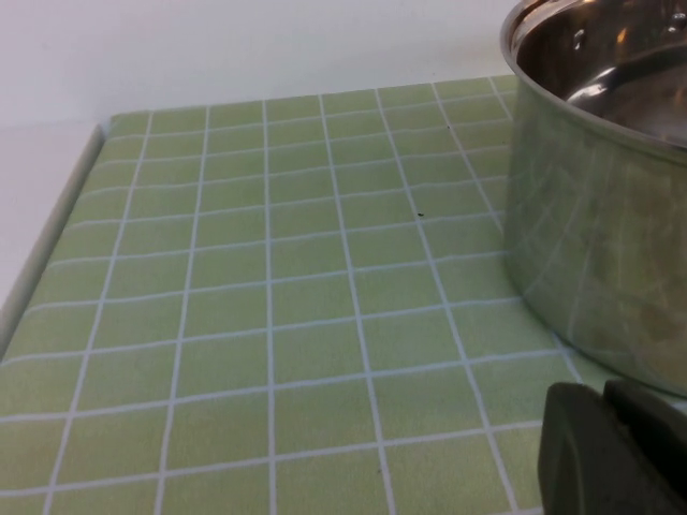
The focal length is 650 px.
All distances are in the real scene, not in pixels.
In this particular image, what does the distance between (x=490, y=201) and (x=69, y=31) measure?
35.8 cm

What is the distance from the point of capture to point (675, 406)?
29.6 centimetres

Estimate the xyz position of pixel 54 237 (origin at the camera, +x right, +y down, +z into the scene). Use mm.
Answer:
(-194, -20, 446)

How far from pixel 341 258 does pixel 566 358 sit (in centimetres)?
14.3

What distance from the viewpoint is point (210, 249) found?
1.357 ft

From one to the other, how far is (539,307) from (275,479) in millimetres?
156

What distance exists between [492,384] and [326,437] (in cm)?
8.3

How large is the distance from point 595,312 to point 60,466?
0.252 m

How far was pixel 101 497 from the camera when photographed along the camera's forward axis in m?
0.281

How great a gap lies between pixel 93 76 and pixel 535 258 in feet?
1.338

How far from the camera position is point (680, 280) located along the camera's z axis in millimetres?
256

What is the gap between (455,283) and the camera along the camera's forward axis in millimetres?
369

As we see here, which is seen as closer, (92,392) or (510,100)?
(92,392)

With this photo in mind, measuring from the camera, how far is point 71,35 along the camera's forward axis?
1.717 ft

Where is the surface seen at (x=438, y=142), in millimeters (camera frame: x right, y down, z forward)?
(75, -95, 495)

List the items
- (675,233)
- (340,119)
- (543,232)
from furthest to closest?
(340,119) → (543,232) → (675,233)

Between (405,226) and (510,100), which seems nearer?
(405,226)

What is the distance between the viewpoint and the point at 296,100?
1.869ft

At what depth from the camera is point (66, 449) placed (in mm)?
303

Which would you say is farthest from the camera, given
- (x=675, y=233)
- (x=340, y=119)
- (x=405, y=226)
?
(x=340, y=119)

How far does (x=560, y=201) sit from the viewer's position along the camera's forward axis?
0.284 m

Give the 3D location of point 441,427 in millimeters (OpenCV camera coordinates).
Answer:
(46, 73, 294)

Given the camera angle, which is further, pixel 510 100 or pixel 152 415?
pixel 510 100
